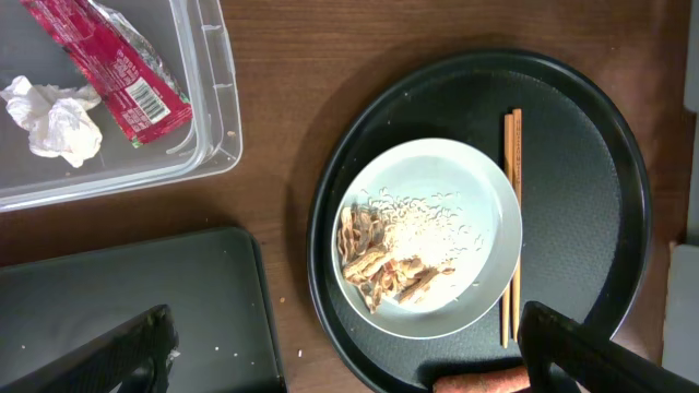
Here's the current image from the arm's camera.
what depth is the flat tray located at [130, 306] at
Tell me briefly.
The distance from the camera to the flat tray located at [130, 306] is 299 mm.
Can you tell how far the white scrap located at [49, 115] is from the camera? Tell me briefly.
The camera is separated from the white scrap located at [49, 115] by 227 mm.
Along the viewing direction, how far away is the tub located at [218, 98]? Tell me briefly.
From the viewpoint of this photo, the tub located at [218, 98] is 292 mm away.
